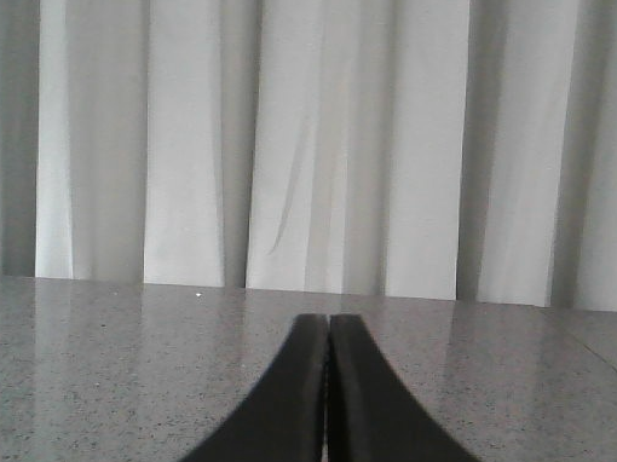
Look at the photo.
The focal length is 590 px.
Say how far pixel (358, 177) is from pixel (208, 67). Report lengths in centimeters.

The direct distance between pixel (358, 177) and pixel (208, 67) works out to 22.9 centimetres.

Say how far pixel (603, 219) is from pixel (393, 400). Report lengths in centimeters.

The direct distance between pixel (603, 219) and pixel (393, 400) works out to 77.6 centimetres.

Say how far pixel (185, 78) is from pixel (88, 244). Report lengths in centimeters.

The direct distance between pixel (185, 78) and pixel (88, 244) works out to 24.6 centimetres.

